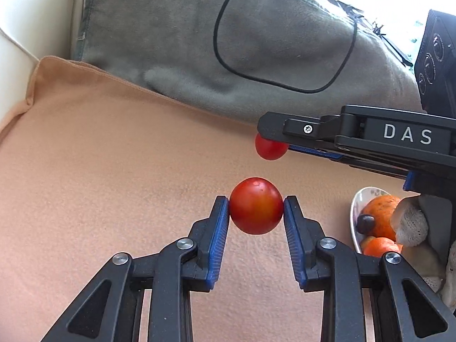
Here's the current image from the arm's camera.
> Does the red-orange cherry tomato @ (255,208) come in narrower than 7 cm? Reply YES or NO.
YES
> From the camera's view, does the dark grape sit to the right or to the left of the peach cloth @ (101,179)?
right
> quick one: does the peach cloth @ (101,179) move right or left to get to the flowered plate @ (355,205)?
right
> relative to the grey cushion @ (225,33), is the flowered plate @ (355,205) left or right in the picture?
right
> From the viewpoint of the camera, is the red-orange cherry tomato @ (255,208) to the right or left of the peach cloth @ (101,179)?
right
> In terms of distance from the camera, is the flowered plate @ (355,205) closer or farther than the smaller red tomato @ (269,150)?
farther
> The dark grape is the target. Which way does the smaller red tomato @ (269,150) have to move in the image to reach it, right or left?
right
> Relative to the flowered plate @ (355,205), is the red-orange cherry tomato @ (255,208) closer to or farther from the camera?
closer
